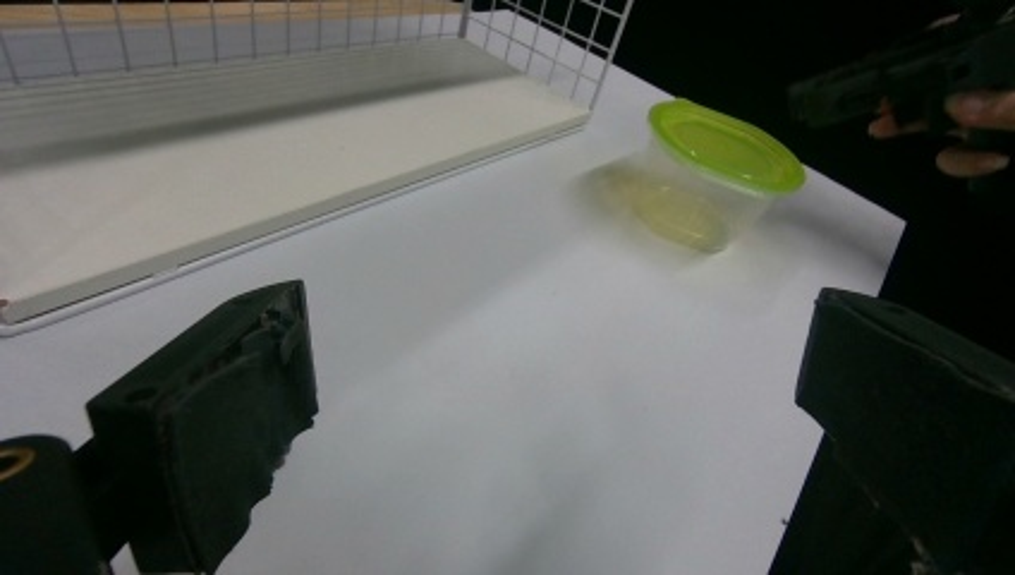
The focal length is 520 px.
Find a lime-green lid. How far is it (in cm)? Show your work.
Position in the image: (714, 140)
Edges: (648, 113), (802, 181)
Size in pixels = √((802 - 648)² + (181 - 113)²) = 168 px
Physical size ≈ 10.1 cm
Depth = focal length · physical size / size in pixels = 520 · 10.1 / 168 = 31.3 cm
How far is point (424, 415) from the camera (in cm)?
20.0
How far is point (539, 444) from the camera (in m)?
0.204
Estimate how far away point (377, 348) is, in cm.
21.8
